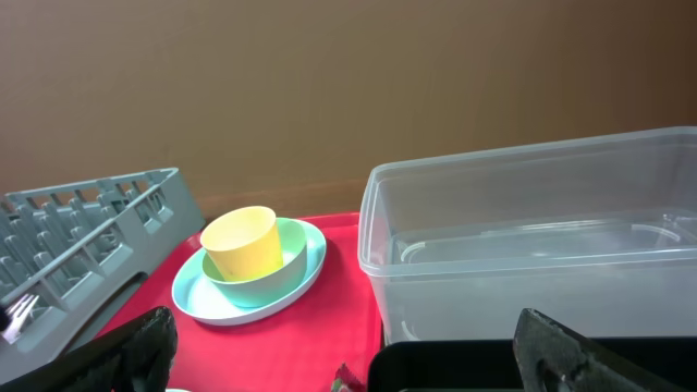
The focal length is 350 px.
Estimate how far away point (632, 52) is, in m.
0.50
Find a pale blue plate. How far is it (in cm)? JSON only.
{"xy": [199, 299], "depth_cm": 39.7}
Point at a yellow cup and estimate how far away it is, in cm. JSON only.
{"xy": [241, 241], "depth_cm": 34.5}
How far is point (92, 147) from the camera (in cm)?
68.5
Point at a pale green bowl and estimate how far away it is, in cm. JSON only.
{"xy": [253, 293], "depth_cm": 34.5}
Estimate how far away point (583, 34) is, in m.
0.50
